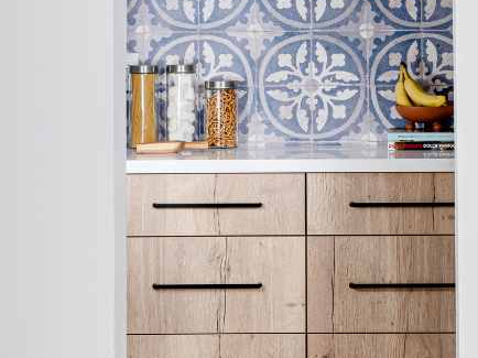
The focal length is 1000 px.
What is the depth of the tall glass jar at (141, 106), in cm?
344.5
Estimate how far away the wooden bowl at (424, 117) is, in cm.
337.7
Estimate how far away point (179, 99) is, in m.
3.463
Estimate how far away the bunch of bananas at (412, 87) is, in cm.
341.0
